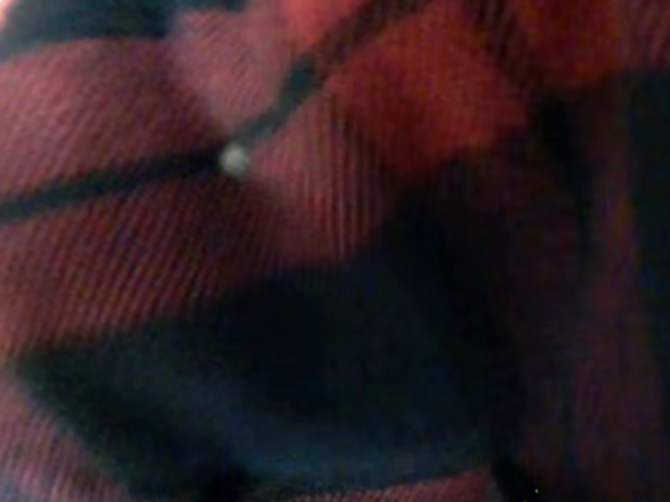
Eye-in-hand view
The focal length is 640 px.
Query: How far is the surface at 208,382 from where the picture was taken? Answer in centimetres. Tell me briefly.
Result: Around 9 centimeters.
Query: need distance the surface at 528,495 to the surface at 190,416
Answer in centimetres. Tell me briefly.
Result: Roughly 5 centimeters.
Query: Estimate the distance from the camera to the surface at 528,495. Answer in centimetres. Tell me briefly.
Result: Roughly 8 centimeters.
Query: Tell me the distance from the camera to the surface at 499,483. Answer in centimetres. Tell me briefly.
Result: It's roughly 8 centimeters from the lens.
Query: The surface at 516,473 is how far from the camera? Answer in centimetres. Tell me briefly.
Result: The surface at 516,473 sits about 9 centimeters away.
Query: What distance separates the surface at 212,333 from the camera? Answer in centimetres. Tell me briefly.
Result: I'd say 9 centimeters.
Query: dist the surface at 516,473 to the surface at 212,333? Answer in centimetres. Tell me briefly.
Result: Approximately 5 centimeters.
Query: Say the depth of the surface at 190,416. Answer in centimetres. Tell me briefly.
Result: It's 9 centimeters away.
